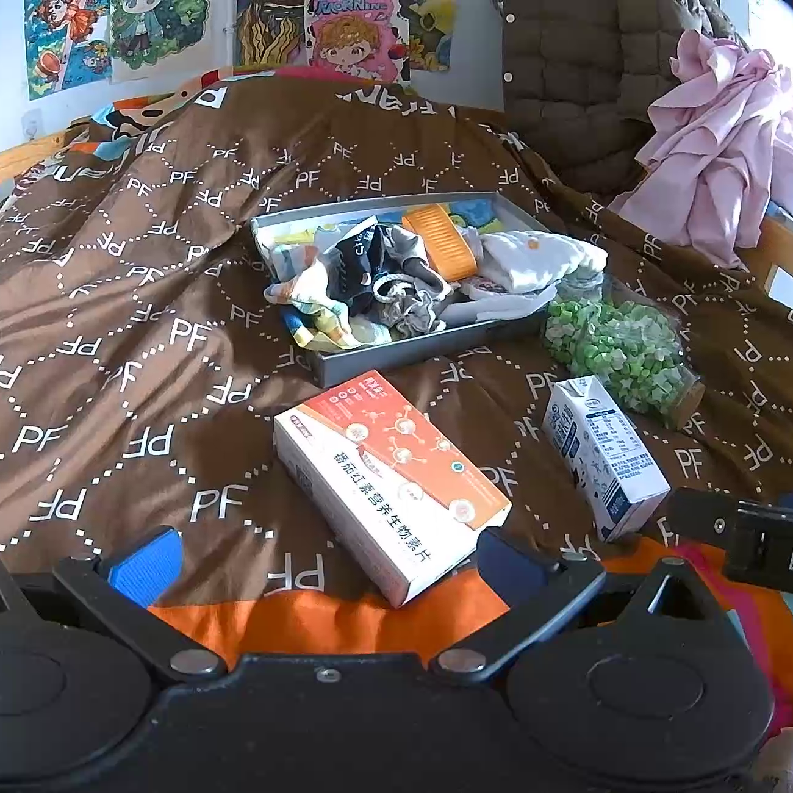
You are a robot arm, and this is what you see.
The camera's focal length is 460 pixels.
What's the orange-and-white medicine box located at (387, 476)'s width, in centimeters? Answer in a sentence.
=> The width of the orange-and-white medicine box located at (387, 476) is 8.6 cm.
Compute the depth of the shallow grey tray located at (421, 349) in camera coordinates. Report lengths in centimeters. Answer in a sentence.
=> Measured from the camera, the shallow grey tray located at (421, 349) is 38.3 cm away.
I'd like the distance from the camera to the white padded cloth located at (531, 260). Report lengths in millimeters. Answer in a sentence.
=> From the viewpoint of this photo, the white padded cloth located at (531, 260) is 393 mm away.
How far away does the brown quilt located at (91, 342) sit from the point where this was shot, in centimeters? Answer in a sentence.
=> The estimated depth of the brown quilt located at (91, 342) from the camera is 34.2 cm.
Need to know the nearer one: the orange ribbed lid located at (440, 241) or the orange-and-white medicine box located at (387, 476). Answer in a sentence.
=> Of the orange ribbed lid located at (440, 241) and the orange-and-white medicine box located at (387, 476), the lower depth value goes to the orange-and-white medicine box.
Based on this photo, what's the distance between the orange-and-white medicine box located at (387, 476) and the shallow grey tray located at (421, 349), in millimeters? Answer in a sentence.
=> distance from the orange-and-white medicine box located at (387, 476) to the shallow grey tray located at (421, 349) is roughly 167 mm
